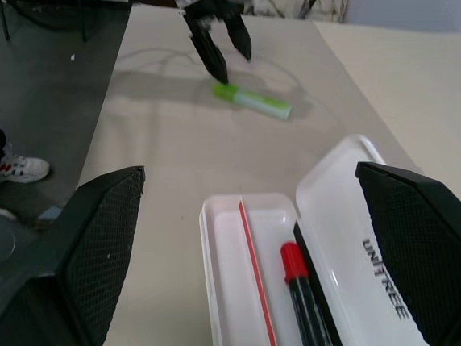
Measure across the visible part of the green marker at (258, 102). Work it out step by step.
Actual size: about 10.5 cm
Edge pixels: (215, 87), (289, 113)
Apparent size = sqrt((289 - 215)^2 + (113 - 87)^2) = 78 px
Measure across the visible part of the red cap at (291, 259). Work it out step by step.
Actual size: about 2.8 cm
Edge pixels: (287, 242), (296, 276)
Apparent size = sqrt((296 - 287)^2 + (276 - 242)^2) = 35 px
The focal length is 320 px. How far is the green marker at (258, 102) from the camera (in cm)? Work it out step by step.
Distance from the camera = focal length * actual size / apparent size = 320 * 10.5 / 78 = 43.1 cm
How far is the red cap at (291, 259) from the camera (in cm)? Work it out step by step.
Distance from the camera = focal length * actual size / apparent size = 320 * 2.8 / 35 = 25.6 cm
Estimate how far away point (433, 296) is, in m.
0.067
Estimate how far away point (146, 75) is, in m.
0.448
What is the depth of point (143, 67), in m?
0.460
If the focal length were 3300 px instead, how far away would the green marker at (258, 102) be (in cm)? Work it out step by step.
Distance from the camera = focal length * actual size / apparent size = 3300 * 10.5 / 78 = 444.2 cm
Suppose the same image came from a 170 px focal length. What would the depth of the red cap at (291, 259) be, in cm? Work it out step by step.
Distance from the camera = focal length * actual size / apparent size = 170 * 2.8 / 35 = 13.6 cm
